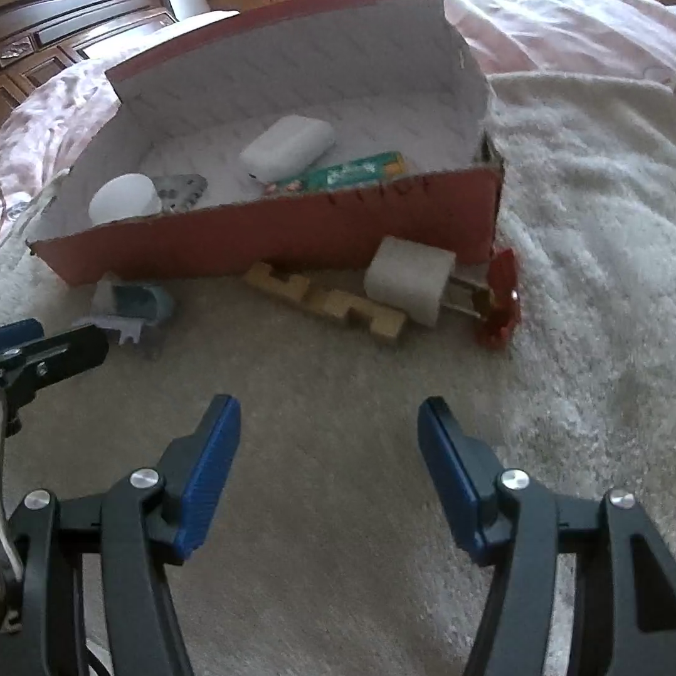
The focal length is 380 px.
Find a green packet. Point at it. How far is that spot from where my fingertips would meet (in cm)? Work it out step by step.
Where the fingertips would meet: at (329, 410), depth ~ 12.9 cm
Green packet: at (382, 165), depth ~ 18.8 cm
Ahead = object depth - fingertip depth = 18.8 - 12.9 = 5.9 cm
Right of the fingertips ~ 2.8 cm
Down from the fingertips ~ -10.8 cm
Total distance = sqrt(ahead**2 + right**2 + down**2) = sqrt(5.9**2 + 2.8**2 + (-10.8)**2) = 12.6 cm
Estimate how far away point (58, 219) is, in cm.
22.2
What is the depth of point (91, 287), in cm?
22.3
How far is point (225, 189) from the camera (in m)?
0.231
